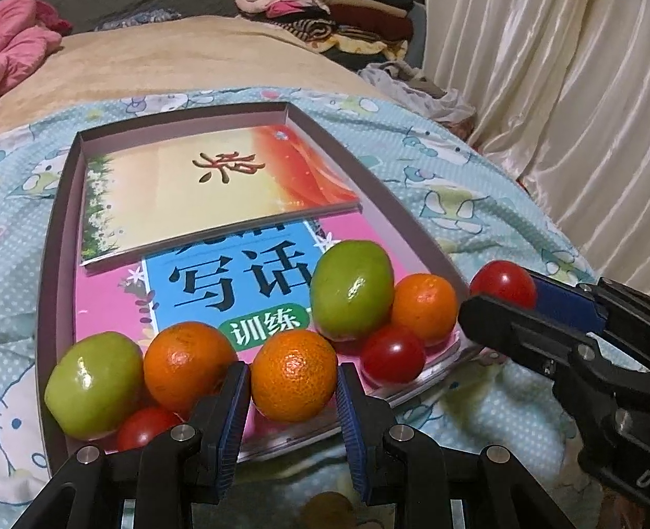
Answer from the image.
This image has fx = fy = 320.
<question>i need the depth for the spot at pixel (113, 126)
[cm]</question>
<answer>Roughly 24 cm.</answer>
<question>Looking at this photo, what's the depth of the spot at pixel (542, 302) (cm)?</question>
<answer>Roughly 11 cm.</answer>
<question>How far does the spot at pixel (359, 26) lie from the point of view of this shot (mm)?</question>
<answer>Roughly 1307 mm.</answer>
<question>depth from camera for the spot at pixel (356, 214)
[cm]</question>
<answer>Roughly 25 cm.</answer>
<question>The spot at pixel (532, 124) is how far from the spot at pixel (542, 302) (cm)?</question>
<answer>Roughly 140 cm.</answer>
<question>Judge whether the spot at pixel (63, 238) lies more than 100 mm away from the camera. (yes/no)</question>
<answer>Yes.</answer>
